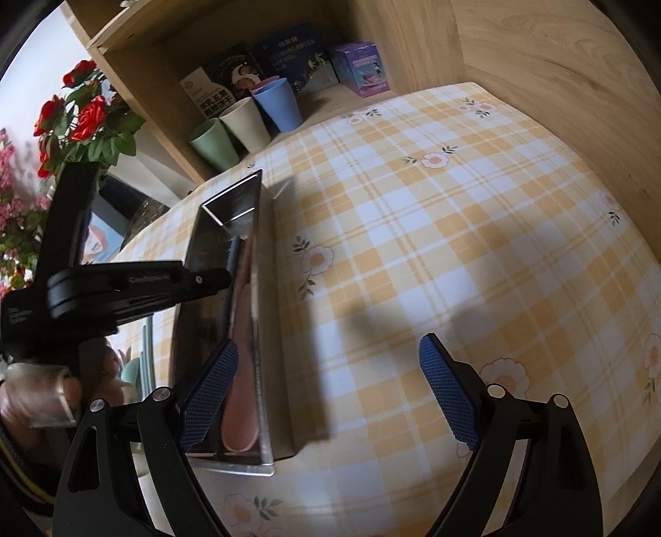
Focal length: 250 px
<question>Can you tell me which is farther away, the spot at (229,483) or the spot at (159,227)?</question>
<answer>The spot at (159,227).</answer>
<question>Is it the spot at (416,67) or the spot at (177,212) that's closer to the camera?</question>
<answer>The spot at (416,67).</answer>
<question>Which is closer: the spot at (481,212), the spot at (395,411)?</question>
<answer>The spot at (395,411).</answer>
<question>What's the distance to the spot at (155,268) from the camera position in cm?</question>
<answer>11.0 centimeters.</answer>
